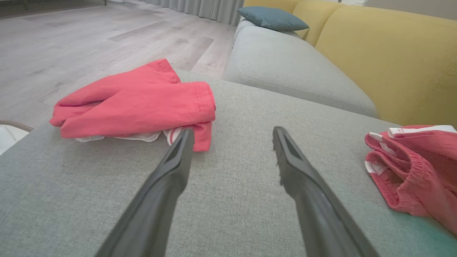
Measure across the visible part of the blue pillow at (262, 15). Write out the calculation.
Actual span ~ 64.8 cm
Edges: (237, 9), (308, 27)
Span in the image = sqrt((308 - 237)**2 + (27 - 9)**2) = 73 px
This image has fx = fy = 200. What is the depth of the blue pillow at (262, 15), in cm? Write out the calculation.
Distance from the camera = focal length * actual span / span in the image = 200 * 64.8 / 73 = 177.5 cm
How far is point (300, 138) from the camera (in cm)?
33.2
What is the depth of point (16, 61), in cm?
101.0
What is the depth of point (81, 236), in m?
0.166
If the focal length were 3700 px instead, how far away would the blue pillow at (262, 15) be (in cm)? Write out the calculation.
Distance from the camera = focal length * actual span / span in the image = 3700 * 64.8 / 73 = 3284.4 cm
